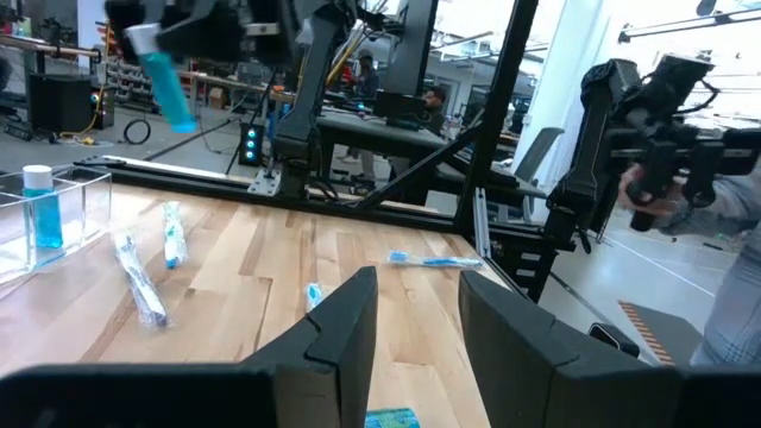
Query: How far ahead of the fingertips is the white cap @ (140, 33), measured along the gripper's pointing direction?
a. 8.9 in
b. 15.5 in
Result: a
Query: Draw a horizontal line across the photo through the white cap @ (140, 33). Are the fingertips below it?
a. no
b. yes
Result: b
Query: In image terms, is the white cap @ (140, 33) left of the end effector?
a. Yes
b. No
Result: a
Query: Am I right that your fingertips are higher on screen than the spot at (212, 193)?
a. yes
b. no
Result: b
